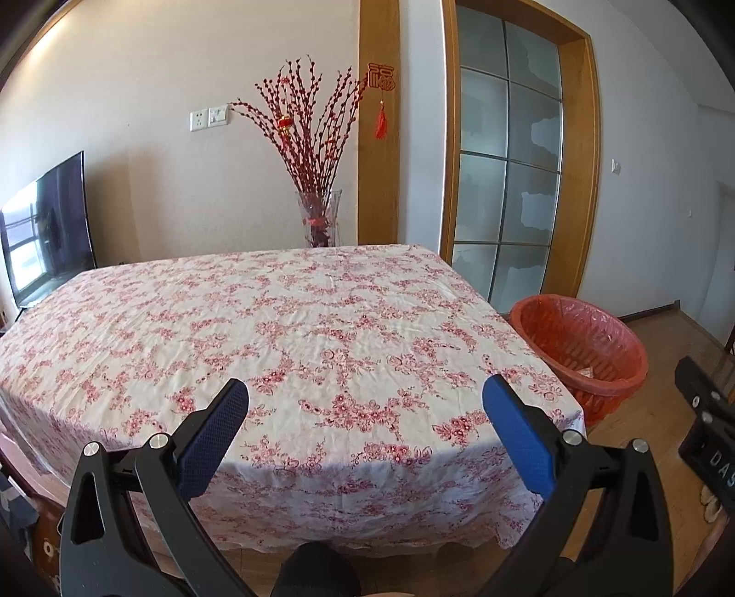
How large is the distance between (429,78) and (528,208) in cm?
103.1

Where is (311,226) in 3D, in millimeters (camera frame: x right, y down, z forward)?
(-158, -207, 788)

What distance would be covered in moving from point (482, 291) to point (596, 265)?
85.2 cm

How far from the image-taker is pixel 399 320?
1.307 ft

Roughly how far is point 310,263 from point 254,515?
0.496 meters

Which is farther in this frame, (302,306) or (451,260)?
(451,260)

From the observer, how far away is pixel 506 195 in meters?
1.437

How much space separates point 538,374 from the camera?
286 millimetres

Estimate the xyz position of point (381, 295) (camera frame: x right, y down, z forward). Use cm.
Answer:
(2.5, -0.4, 47.1)

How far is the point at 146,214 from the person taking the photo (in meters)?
0.936

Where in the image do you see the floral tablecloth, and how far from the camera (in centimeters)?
(276, 331), 36.5 centimeters

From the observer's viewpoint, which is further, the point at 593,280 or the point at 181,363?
the point at 593,280

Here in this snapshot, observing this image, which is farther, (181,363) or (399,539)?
(399,539)

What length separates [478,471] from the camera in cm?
23.0

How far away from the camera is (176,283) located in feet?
1.672

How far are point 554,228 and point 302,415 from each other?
6.355ft

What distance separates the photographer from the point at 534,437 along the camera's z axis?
0.068m

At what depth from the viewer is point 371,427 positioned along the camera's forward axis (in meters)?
0.232

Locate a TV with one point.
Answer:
[46,225]
